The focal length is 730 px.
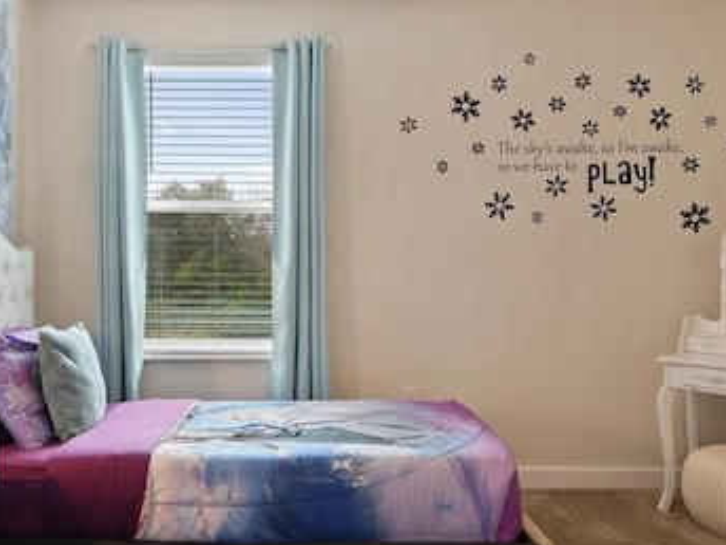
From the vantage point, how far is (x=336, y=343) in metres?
3.78

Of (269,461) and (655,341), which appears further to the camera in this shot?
(655,341)

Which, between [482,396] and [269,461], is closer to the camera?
[269,461]

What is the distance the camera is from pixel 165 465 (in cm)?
235

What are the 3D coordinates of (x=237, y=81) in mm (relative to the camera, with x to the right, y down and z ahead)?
(-670, -1011, 3775)

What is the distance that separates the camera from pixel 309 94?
11.9 ft

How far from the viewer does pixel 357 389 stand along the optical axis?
3803 mm

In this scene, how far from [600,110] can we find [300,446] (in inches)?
95.4

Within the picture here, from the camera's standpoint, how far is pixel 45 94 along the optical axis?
3.63m

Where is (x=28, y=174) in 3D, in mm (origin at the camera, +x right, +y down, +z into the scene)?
(-1717, -502, 3575)

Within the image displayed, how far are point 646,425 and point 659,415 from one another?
36 cm

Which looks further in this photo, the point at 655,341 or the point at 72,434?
the point at 655,341

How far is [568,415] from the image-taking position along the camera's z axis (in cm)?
390

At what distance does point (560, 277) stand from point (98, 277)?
93.4 inches

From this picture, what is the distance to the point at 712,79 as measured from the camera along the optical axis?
12.8 feet

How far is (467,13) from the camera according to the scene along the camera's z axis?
12.4 feet

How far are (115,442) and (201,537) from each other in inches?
18.1

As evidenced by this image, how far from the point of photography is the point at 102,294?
11.7ft

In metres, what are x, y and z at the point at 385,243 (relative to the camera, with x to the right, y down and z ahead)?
(0.10, -0.15, 3.80)

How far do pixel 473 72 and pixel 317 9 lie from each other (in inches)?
34.3

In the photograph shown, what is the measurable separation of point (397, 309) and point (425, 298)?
0.50 feet
